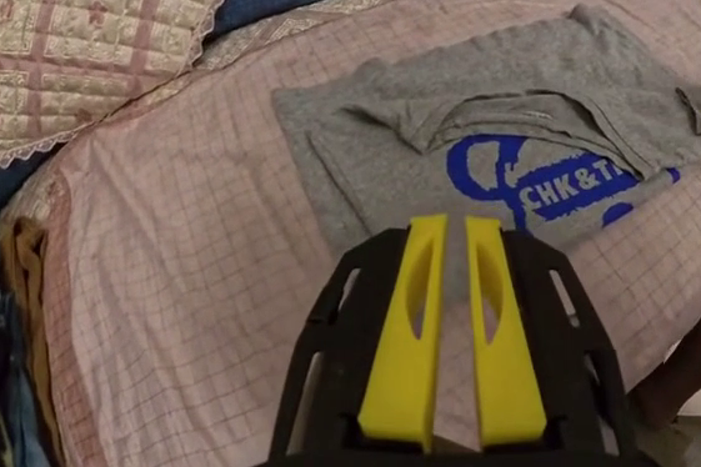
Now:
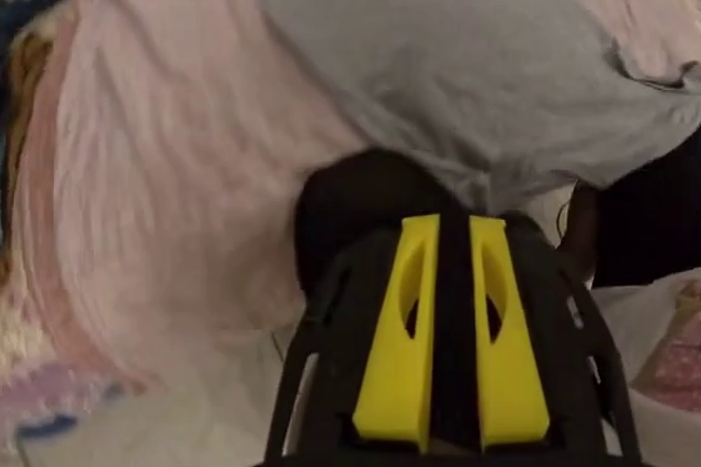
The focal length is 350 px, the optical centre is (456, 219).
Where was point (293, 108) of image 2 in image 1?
hidden
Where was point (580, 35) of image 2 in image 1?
out of view
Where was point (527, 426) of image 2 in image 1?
on the gripper
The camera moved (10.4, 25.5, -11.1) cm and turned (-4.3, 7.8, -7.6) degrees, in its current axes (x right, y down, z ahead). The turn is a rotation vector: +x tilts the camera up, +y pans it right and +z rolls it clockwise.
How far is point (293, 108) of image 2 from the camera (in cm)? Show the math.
In image 1: hidden, so can't triangulate
Estimated depth ≈ 40.1 cm
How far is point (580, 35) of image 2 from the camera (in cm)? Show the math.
In image 1: out of view, so can't triangulate
Estimated depth ≈ 60.3 cm
